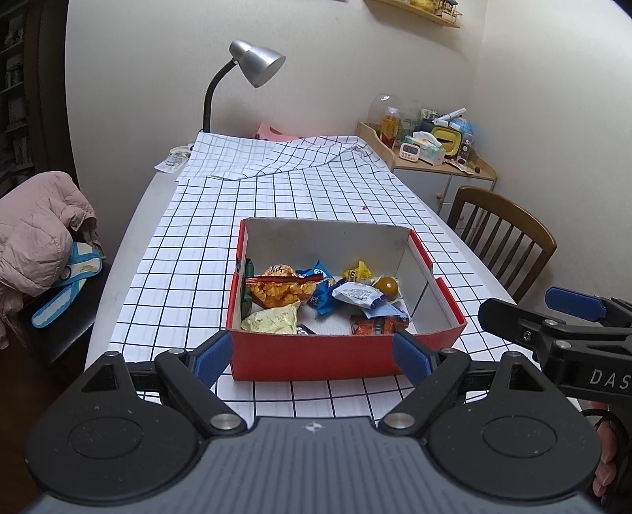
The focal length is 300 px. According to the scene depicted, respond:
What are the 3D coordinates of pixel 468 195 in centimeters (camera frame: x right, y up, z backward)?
(59.8, 25.9, -100.3)

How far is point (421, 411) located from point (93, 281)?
107.1 centimetres

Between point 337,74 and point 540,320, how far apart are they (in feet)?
4.01

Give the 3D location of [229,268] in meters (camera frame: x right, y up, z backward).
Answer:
(-0.146, -0.009, -0.507)

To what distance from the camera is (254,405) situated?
1.061ft

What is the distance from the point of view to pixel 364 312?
419 millimetres

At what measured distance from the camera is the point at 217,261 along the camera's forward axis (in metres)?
0.52

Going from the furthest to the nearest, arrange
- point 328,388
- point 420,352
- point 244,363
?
1. point 328,388
2. point 244,363
3. point 420,352

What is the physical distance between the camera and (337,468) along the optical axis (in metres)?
0.05

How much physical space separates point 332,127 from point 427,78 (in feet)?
1.74

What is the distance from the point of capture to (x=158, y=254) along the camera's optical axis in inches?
20.11

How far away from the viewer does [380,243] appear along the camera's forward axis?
49.1 cm

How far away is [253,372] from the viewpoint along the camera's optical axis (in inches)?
13.13

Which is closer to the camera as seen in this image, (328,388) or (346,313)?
(328,388)

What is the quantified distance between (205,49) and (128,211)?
77.5cm

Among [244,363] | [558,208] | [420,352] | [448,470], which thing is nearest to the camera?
[448,470]

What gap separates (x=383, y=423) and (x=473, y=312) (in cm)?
52.3

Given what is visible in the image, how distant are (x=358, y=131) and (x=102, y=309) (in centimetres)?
115.6

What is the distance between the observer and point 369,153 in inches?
40.19

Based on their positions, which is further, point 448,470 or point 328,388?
point 328,388

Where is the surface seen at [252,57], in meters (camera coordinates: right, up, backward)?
(-0.180, 0.614, -0.712)

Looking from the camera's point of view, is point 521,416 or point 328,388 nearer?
point 521,416

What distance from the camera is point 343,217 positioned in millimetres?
700
